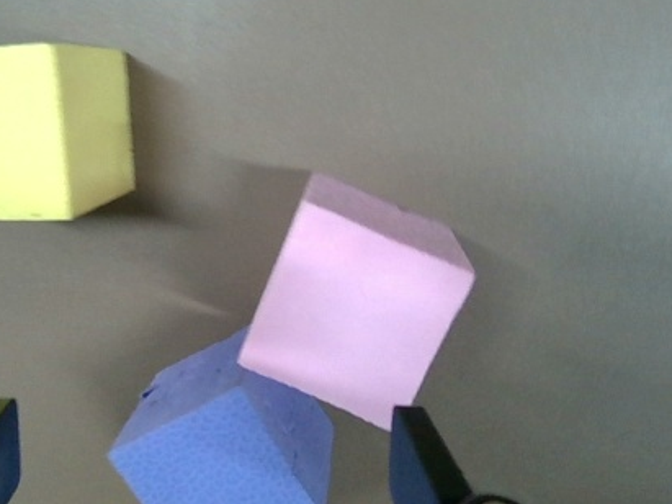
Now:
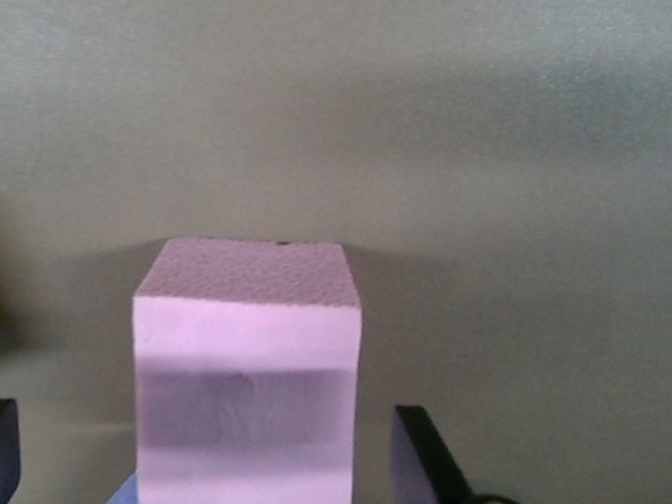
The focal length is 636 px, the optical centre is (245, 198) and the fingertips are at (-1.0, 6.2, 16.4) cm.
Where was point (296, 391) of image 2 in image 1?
[396, 320]
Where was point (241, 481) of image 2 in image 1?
[322, 373]
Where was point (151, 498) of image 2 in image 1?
[249, 360]
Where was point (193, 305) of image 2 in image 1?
[347, 225]
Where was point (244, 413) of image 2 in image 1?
[348, 322]
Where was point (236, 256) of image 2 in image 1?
[371, 205]
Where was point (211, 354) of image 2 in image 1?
[344, 267]
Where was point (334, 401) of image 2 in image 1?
[423, 339]
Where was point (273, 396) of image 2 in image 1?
[377, 318]
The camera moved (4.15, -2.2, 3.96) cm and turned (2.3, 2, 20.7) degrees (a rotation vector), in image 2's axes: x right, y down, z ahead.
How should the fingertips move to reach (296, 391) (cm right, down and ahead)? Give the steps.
Same point in image 1: (396, 320)
Lens distortion: small
Without the rotation = (396, 320) rotated by (-2.3, -2, -20.7) degrees = (412, 288)
Parallax in x = 412 - 296 = 116 px
Pixels from centre = 412 - 245 = 167 px
Depth = (focal length * move right - pixels from centre * move ahead) / parallax = (636 * 4.15 - 167 * 3.96) / 116 = (2639.4 - 661.32) / 116 = 1978.08 / 116 = 17.1 cm
Right of the camera = (x - centre x) * depth / focal length = (296 - 245) * 17.1 / 636 = 1.4 cm
Down from the camera = (y - centre y) * depth / focal length = (391 - 198) * 17.1 / 636 = 5.2 cm
Offset = (right, down, depth) - fingertips = (1.4, 5.2, 17.1) - (-1.0, 6.2, 16.4) = (2.4, -1.0, 0.7) cm
Is that point where the fingertips would close? maybe
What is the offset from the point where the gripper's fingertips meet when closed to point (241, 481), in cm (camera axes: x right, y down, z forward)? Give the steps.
Same point in image 1: (322, 373)
Lens distortion: small
Without the rotation = (322, 373) rotated by (-2.3, -2, -20.7) degrees = (362, 364)
Parallax in x = 362 - 241 = 121 px
Pixels from centre = 362 - 245 = 117 px
Depth = (focal length * move right - pixels from centre * move ahead) / parallax = (636 * 4.15 - 117 * 3.96) / 121 = (2639.4 - 463.32) / 121 = 2176.08 / 121 = 18.0 cm
Right of the camera = (x - centre x) * depth / focal length = (241 - 245) * 18.0 / 636 = -0.1 cm
Down from the camera = (y - centre y) * depth / focal length = (481 - 198) * 18.0 / 636 = 8.0 cm
Offset = (right, down, depth) - fingertips = (-0.1, 8.0, 18.0) - (-1.0, 6.2, 16.4) = (0.9, 1.8, 1.6) cm
Is that point where the fingertips would close? no
